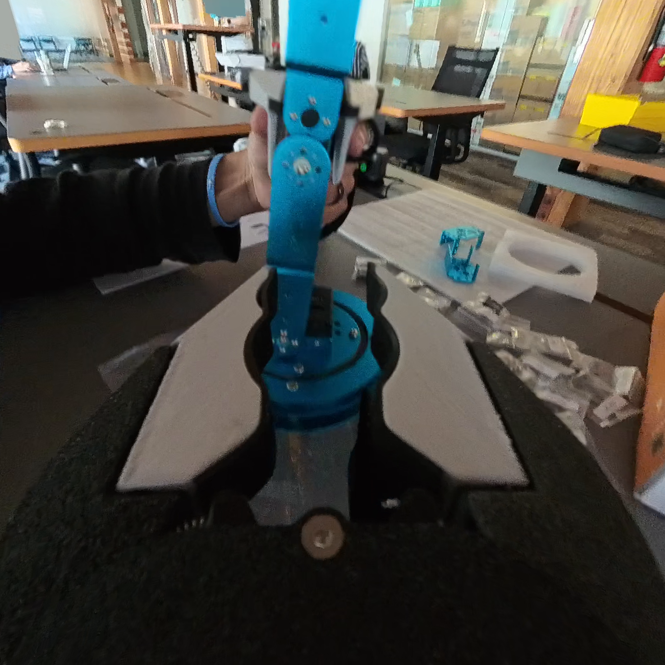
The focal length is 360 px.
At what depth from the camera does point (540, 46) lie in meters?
3.37

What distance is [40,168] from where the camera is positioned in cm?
130.4

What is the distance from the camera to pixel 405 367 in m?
0.09

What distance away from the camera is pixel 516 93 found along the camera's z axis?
12.040 feet

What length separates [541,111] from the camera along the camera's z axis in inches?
140.57

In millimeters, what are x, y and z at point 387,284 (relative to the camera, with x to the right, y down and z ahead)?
(18, -16, 116)

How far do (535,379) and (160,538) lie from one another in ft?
1.12

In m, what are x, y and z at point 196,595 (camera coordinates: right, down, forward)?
(-0.017, 0.033, 0.049)

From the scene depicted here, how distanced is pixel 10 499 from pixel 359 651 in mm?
287

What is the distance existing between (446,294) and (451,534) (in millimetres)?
399

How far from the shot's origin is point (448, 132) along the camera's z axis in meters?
2.20

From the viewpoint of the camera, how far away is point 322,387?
0.21m

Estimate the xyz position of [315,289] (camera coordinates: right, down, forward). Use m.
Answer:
(-0.012, -0.032, 0.248)

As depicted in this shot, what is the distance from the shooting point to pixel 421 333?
0.318 ft

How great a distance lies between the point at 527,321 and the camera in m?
0.40

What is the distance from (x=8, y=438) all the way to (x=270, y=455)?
292mm

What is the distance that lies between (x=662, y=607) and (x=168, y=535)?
0.221ft

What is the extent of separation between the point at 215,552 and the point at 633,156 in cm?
137.2
